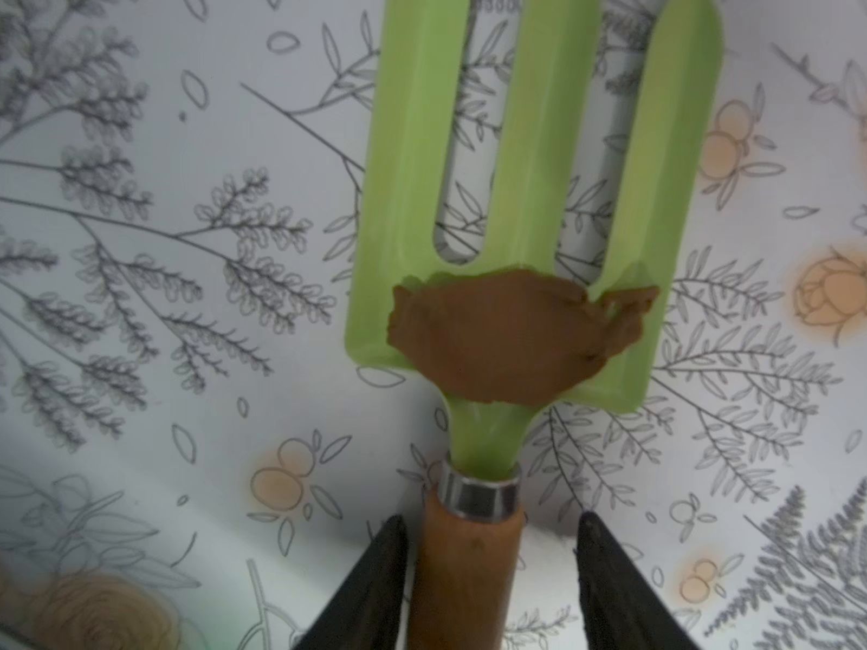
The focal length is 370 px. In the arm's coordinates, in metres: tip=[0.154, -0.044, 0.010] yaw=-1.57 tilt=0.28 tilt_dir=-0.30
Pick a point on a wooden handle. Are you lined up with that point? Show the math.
Wooden handle: pixel (464, 579)
Where the gripper would land: (488, 529)
Gap right in the image ≈ -0.007 m
Gap up in the image ≈ 0.003 m
Image right, in the arm's axes = (cos(yaw), sin(yaw)) = (cos(-1.57), sin(-1.57)) = (0.001, -1.000)
Image up, in the arm's axes = (-sin(yaw), cos(yaw)) = (1.000, 0.001)
Move = gap right × image right + gap up × image up = -0.007 × (0.001, -1.000) + 0.003 × (1.000, 0.001) = (0.003, 0.007) m
Goal = tip + move = (0.154, -0.044) + (0.003, 0.007) = (0.157, -0.037) m
Length of the move = √(0.003² + 0.007²) = 0.008 m
Lined up (within 0.02 m)? 0.008 < 0.02, so yes
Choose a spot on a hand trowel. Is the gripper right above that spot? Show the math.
Hand trowel: pixel (530, 169)
Where the gripper would land: (488, 529)
Gap right in the image ≈ 0.008 m
Gap up in the image ≈ 0.082 m
Image right, in the arm's axes = (cos(yaw), sin(yaw)) = (cos(-1.57), sin(-1.57)) = (0.001, -1.000)
Image up, in the arm's axes = (-sin(yaw), cos(yaw)) = (1.000, 0.001)
Move = gap right × image right + gap up × image up = 0.008 × (0.001, -1.000) + 0.082 × (1.000, 0.001) = (0.082, -0.008) m
Goal = tip + move = (0.154, -0.044) + (0.082, -0.008) = (0.236, -0.052) m
Length of the move = √(0.082² + (-0.008)²) = 0.082 m
Lined up (within 0.02 m)? 0.082 ≥ 0.02, so no
